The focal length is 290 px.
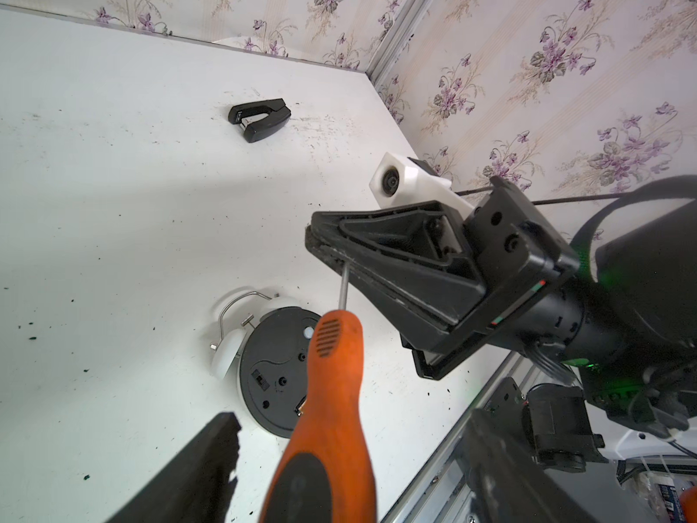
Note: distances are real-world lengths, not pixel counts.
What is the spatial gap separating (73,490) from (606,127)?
0.844 m

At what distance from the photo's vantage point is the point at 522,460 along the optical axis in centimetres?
7.0

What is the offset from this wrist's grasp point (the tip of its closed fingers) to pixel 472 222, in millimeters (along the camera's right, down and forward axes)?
(66, -70, 63)

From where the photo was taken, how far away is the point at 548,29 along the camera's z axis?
1.799 feet

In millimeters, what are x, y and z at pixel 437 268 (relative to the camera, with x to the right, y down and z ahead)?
(41, 3, 136)

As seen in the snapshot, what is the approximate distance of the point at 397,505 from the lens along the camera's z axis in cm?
34.9

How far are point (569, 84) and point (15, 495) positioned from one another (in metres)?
0.877

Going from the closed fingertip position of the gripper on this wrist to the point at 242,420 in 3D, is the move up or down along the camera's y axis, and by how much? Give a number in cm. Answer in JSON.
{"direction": "down", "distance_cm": 10.3}

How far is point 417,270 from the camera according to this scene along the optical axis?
0.131 m

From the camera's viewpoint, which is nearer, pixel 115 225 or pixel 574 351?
pixel 574 351

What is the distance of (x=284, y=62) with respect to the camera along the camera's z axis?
602 mm

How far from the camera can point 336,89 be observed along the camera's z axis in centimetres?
66.0

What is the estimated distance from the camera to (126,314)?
0.292m

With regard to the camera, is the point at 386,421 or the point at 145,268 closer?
the point at 145,268

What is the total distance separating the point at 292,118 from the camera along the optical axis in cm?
54.2

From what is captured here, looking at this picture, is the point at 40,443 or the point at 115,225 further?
the point at 115,225

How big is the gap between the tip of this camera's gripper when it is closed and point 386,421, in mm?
326

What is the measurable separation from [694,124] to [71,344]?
859 millimetres

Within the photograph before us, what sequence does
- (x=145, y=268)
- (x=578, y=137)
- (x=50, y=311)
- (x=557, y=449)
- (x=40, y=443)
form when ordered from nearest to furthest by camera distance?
(x=40, y=443) → (x=50, y=311) → (x=145, y=268) → (x=557, y=449) → (x=578, y=137)

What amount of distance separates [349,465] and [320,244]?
91 millimetres

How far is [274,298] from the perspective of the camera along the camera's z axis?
0.374m

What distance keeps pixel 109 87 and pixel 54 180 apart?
0.504 ft

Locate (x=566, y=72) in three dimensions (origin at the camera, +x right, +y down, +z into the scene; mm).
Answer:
(415, -336, 545)

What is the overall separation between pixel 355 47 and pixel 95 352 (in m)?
0.789

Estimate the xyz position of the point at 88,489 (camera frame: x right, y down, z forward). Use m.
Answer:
(-0.203, 0.167, 0.234)

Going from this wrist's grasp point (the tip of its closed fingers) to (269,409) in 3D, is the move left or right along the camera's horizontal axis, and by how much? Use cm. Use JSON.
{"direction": "left", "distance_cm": 7.4}

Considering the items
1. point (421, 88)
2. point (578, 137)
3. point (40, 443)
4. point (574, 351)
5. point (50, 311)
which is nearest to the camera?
point (574, 351)
